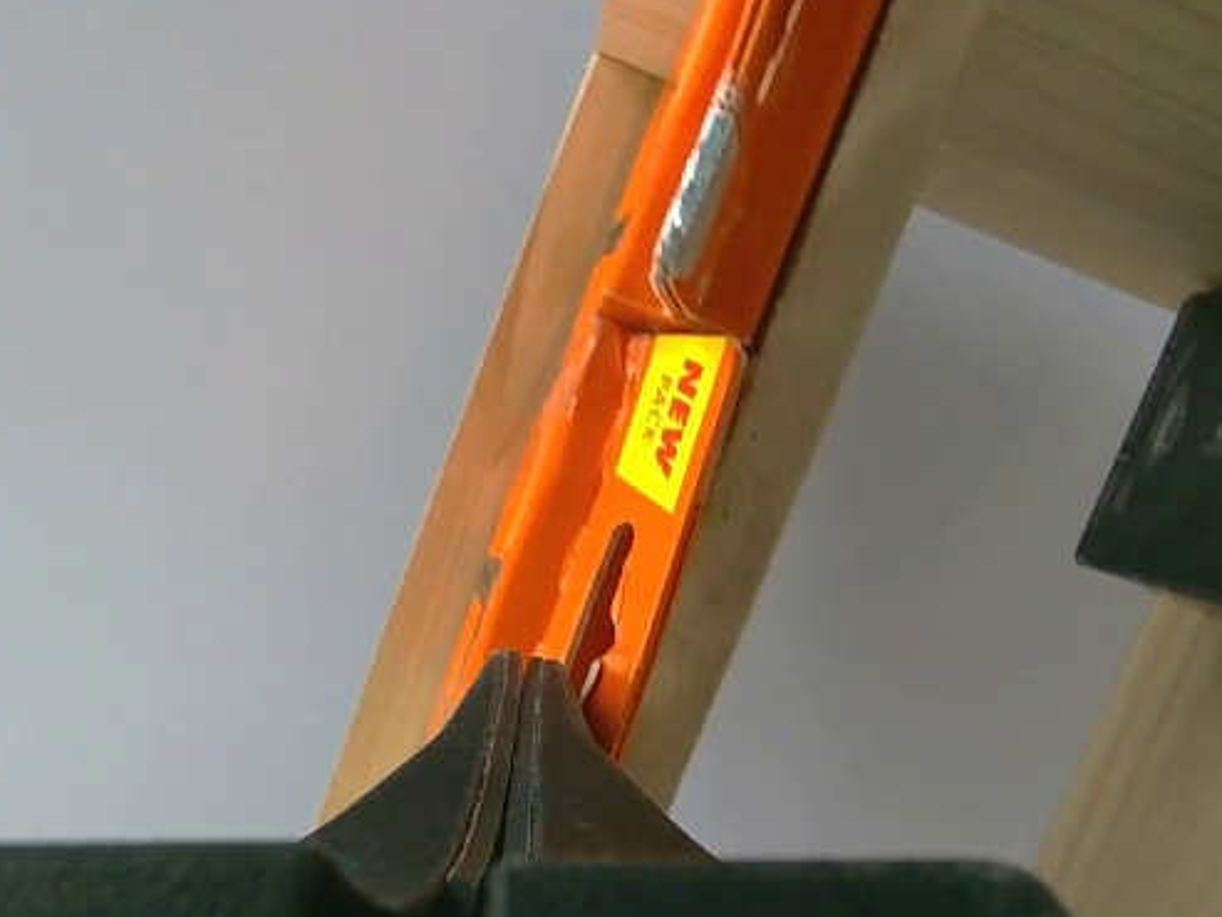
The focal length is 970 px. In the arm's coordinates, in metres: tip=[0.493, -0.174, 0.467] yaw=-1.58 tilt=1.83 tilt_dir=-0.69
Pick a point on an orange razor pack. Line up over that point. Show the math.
Orange razor pack: at (625, 439)
Where the gripper would land: (616, 714)
Gap right in the picture: about 0.039 m
Gap up in the picture: about 0.012 m
Picture right, in the arm's axes = (cos(yaw), sin(yaw)) = (cos(-1.58), sin(-1.58)) = (-0.009, -1.000)
Picture up, in the arm's axes = (-sin(yaw), cos(yaw)) = (1.000, -0.009)
Move = gap right * picture right + gap up * picture up = 0.039 * (-0.009, -1.000) + 0.012 * (1.000, -0.009) = (0.012, -0.039) m
New position = tip + move = (0.493, -0.174) + (0.012, -0.039) = (0.505, -0.213) m
Length of the move = sqrt(0.012^2 + (-0.039)^2) = 0.041 m
Lined up already (within 0.02 m)? 0.041 >= 0.02, so no
